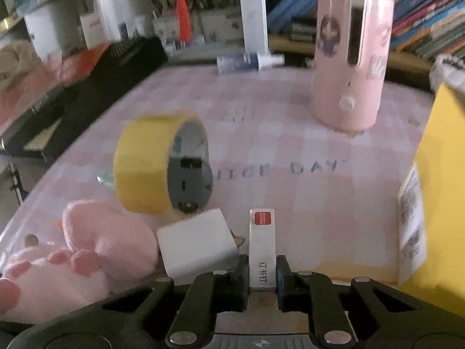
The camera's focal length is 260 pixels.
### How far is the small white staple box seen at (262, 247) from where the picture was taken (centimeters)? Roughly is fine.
It's 13cm away.

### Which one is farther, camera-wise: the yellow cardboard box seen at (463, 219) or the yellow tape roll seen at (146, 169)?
I'd go with the yellow tape roll.

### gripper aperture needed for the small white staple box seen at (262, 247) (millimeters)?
Best guess: 13mm.

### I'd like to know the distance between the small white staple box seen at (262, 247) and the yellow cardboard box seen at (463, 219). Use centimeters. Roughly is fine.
Best guess: 10cm.

